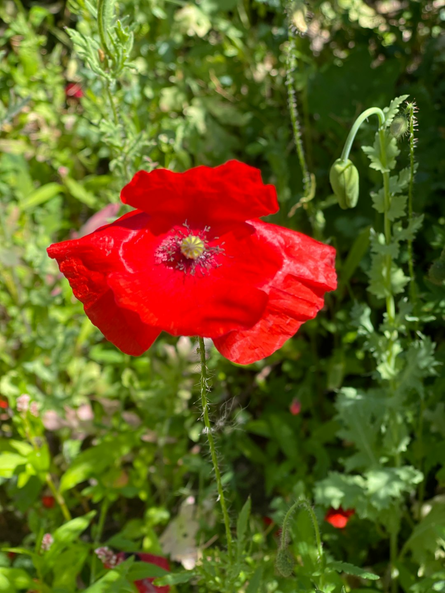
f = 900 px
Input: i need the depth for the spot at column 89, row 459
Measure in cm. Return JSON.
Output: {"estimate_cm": 36.5}
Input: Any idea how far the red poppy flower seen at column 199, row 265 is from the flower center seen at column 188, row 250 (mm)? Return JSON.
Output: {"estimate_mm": 5}
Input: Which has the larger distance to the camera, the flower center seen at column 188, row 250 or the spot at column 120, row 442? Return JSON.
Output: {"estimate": "spot at column 120, row 442"}
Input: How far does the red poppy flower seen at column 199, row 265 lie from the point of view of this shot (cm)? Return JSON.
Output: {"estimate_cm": 26.7}
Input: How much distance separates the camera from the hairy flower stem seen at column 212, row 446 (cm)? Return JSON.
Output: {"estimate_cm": 26.8}
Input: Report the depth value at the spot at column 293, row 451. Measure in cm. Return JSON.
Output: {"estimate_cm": 39.3}
